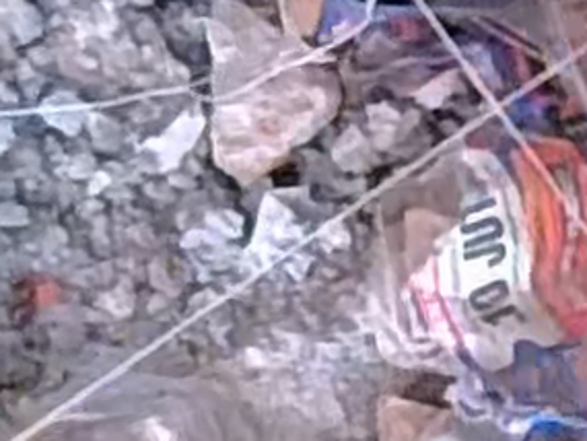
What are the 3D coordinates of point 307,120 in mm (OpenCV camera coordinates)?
(4, -30, 421)

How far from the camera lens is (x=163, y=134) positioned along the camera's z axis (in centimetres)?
41.8

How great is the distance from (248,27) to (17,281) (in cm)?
11.4

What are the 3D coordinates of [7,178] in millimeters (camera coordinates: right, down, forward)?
(-82, -12, 406)

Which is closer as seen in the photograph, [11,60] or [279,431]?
[279,431]

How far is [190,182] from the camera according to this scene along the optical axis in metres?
0.417

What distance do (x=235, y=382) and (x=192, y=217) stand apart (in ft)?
0.178

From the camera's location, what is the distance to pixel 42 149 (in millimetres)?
411

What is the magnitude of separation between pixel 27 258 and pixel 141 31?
83 millimetres

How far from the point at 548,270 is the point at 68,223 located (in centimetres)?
13.5

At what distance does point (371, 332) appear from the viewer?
14.97 inches

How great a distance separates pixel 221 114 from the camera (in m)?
0.421

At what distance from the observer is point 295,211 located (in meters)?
0.404

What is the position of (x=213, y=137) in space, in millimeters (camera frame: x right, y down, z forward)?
(-24, -25, 419)

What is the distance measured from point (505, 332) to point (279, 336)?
0.200 feet

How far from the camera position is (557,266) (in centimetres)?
38.0

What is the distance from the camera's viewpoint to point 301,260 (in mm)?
398

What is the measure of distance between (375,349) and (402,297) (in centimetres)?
2.6

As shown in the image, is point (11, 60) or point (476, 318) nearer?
point (476, 318)

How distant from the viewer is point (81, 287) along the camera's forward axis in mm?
395
